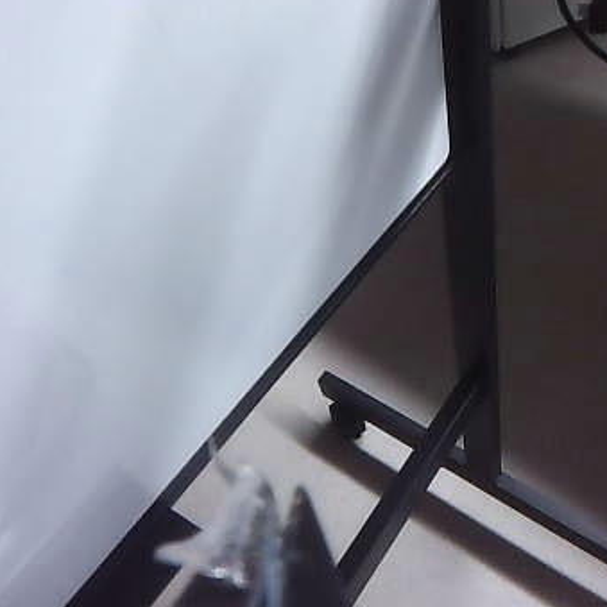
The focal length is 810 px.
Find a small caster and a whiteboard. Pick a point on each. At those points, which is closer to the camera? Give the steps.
Small caster: at (350, 425), depth ≈ 117.6 cm
Whiteboard: at (108, 74), depth ≈ 32.1 cm
Comparison: 32.1 < 117.6
Closer: whiteboard
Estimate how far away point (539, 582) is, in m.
1.021
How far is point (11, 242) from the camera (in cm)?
31.0
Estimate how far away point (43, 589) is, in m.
0.395
